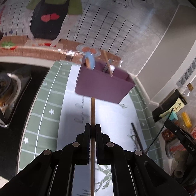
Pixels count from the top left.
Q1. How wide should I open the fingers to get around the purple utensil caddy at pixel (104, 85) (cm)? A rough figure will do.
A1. Best guess: 13cm.

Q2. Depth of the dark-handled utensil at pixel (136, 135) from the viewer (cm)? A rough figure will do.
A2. The depth is 29cm.

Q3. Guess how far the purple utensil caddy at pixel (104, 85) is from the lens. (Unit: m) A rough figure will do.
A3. 0.28m, roughly.

